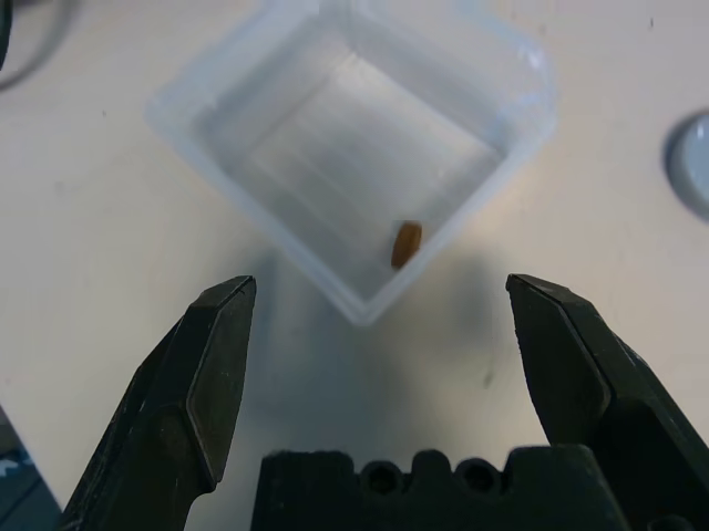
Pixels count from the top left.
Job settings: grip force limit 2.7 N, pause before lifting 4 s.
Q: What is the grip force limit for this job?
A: 2.7 N
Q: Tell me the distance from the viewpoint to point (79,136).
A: 22.0 cm
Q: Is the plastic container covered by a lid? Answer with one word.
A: No
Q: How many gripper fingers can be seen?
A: Two fingers
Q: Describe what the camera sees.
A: A clear, square plastic container sits on a pale surface, with a small brown object in its near corner. Black gripper parts reach in from the bottom of the view. Part of a round, pale object shows at the right edge.
